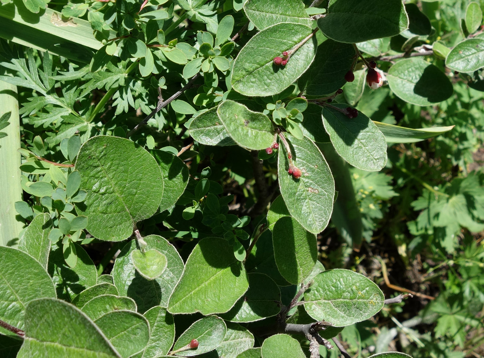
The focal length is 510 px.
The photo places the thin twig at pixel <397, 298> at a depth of 23.8 centimeters.
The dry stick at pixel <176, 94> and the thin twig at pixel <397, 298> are 14.4 centimeters apart.
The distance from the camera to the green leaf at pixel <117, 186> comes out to 23.7 centimeters.
